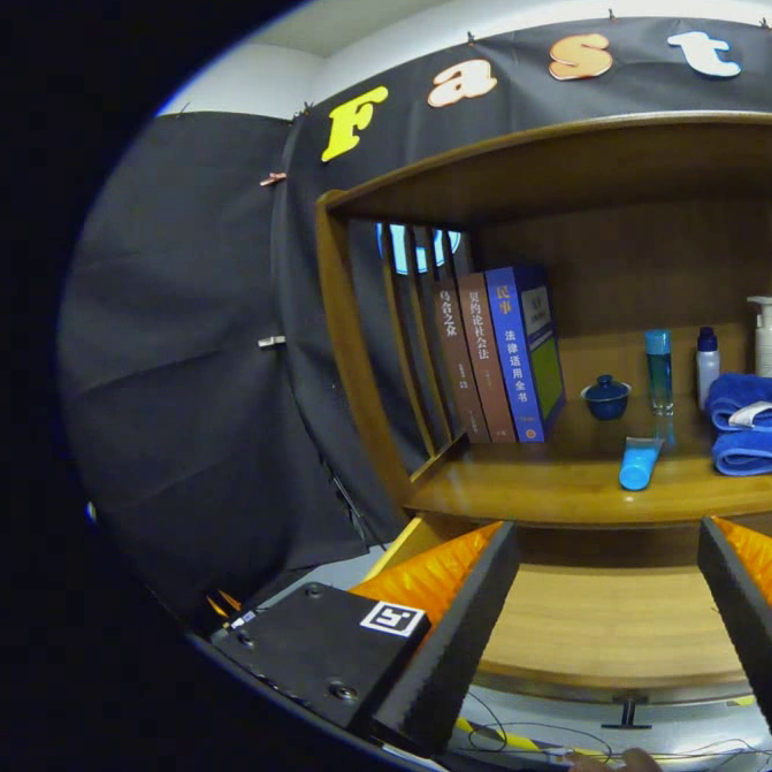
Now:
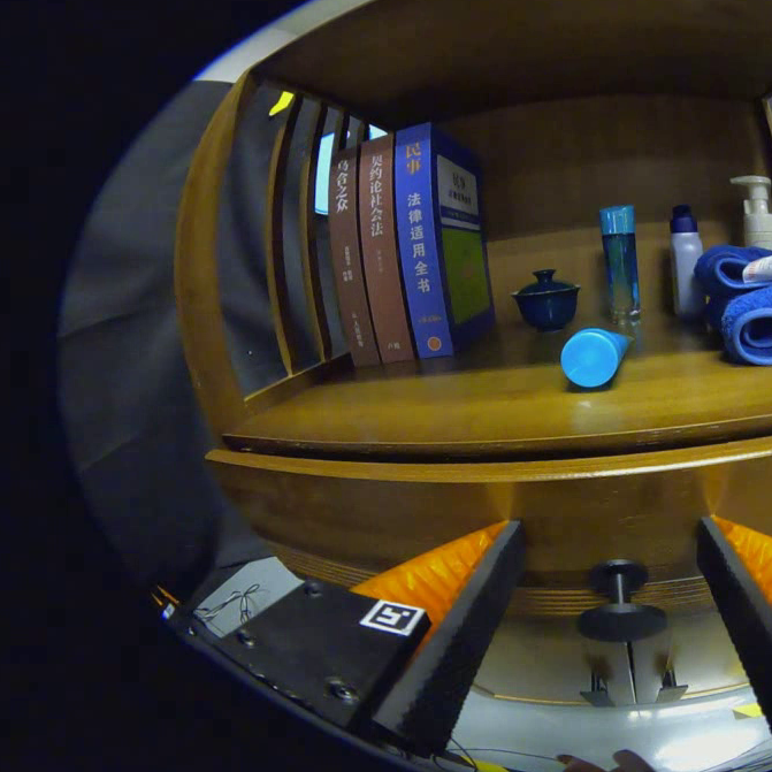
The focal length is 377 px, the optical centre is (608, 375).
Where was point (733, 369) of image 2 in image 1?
[719, 478]
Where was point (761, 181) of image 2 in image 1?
[771, 301]
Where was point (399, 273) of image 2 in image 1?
[503, 386]
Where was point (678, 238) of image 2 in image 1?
[702, 356]
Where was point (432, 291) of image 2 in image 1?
[528, 401]
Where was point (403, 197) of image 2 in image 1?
[501, 331]
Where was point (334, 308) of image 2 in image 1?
[451, 403]
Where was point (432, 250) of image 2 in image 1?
[526, 371]
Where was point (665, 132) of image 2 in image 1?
[698, 243]
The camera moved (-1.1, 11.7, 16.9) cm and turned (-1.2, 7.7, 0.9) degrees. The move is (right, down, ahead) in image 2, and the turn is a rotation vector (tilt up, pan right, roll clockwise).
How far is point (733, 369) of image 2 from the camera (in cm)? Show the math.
Match in image 1: (719, 478)
Lens distortion: too large to triangulate
Depth by eye ~ 21.1 cm
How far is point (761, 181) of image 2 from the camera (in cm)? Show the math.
Match in image 1: (771, 301)
Lens distortion: too large to triangulate
Depth by eye ~ 34.2 cm
